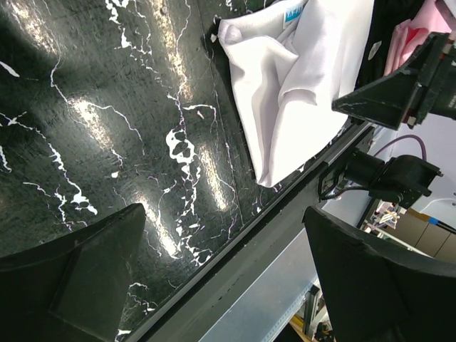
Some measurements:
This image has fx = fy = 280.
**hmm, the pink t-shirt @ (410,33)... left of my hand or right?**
Right, that's it.

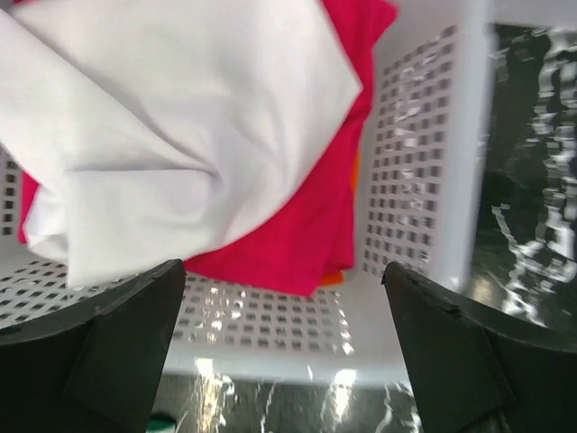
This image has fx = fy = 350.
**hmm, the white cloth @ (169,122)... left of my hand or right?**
Left, that's it.

